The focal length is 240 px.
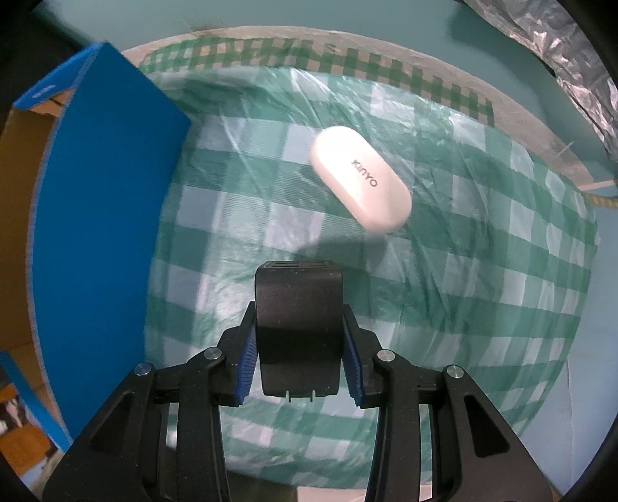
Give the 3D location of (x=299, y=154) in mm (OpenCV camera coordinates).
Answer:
(0, -66, 156)

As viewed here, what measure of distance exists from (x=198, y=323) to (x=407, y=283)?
155 millimetres

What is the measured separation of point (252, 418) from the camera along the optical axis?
0.163 metres

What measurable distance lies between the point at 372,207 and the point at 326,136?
50 mm

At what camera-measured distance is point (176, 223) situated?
162mm

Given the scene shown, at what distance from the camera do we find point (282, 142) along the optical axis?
0.512 ft

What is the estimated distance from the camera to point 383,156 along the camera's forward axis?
151 millimetres

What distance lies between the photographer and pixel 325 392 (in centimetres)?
10.3

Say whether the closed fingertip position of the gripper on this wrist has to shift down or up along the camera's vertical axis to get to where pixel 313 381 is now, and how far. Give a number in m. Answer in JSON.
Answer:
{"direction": "down", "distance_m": 0.027}

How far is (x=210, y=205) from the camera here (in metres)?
0.161

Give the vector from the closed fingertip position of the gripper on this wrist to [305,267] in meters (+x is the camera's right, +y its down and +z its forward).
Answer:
(0.002, -0.029, -0.022)

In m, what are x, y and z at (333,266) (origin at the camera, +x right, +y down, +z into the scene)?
(0.015, 0.007, 0.105)

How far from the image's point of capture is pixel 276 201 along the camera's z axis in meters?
0.157

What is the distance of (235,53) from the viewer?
48.3 cm

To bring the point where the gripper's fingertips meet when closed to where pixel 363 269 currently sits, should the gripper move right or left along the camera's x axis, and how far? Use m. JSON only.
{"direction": "right", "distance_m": 0.042}

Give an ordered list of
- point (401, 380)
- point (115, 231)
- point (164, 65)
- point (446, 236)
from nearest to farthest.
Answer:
point (401, 380) → point (115, 231) → point (446, 236) → point (164, 65)

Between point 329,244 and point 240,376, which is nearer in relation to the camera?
point 240,376

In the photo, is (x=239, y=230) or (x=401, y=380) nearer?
(x=401, y=380)

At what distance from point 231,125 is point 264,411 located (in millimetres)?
228

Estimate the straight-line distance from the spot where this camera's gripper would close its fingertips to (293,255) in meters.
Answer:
0.044

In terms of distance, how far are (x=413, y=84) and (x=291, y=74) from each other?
0.519 m

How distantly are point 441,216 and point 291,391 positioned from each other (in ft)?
0.491

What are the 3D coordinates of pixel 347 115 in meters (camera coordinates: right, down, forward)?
(0.035, -0.098, 0.152)

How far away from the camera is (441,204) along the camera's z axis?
0.149 meters

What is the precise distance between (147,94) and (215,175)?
0.079 metres

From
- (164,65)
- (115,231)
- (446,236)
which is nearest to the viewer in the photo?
(115,231)

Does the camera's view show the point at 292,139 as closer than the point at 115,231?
No
